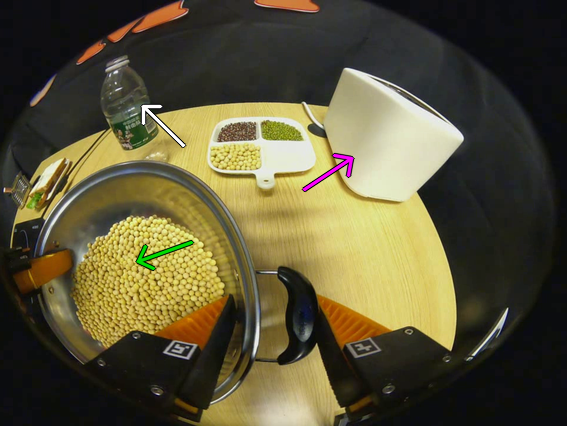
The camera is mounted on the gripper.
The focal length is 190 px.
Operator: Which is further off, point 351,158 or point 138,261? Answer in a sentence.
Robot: In terms of distance to the camera, between point 351,158 and point 138,261 the larger belongs to point 351,158.
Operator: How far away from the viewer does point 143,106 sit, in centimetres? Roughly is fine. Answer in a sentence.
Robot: Along the camera's viewing axis, point 143,106 is 18 centimetres out.
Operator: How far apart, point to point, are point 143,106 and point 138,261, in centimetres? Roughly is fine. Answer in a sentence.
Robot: Measured in 3D, the distance from point 143,106 to point 138,261 is 24 centimetres.
